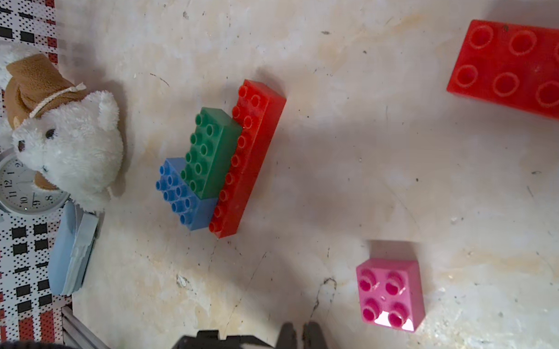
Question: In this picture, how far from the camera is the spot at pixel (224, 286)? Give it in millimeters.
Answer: approx. 307 mm

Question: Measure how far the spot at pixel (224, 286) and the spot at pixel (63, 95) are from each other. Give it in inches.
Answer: approx. 13.0 in

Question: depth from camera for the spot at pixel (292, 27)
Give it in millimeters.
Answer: approx. 233 mm

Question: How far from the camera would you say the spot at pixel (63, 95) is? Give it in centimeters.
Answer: approx. 42.3 cm

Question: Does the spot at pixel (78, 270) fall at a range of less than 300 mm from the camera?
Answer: no

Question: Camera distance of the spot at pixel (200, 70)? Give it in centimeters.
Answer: approx. 31.2 cm

